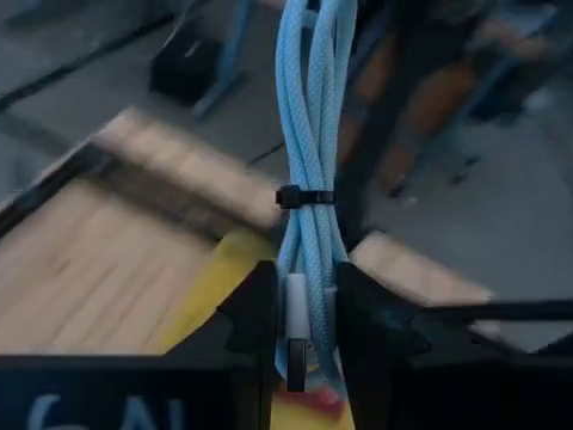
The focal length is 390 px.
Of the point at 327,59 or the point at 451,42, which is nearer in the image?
the point at 327,59

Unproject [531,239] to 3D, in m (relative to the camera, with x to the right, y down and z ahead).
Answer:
(1.628, 0.163, 2.601)

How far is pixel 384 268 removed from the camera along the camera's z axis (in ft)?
2.198

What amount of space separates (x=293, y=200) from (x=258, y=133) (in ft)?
7.519

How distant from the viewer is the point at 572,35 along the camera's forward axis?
239.3 centimetres

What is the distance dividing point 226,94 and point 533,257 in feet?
7.228

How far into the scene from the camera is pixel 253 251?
542 millimetres

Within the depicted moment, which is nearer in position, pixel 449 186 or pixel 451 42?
pixel 451 42

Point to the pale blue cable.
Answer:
(309, 157)

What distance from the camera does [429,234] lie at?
2.231m

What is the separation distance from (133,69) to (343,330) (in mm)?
2591

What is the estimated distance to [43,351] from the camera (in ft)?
1.311

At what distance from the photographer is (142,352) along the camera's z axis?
0.435m

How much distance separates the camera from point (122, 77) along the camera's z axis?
2.235 metres

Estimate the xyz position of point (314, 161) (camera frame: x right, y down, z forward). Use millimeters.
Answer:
(7, -13, 98)

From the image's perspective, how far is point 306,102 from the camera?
10.1 cm

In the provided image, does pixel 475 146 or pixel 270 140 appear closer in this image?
pixel 270 140

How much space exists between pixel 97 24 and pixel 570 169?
4.195m
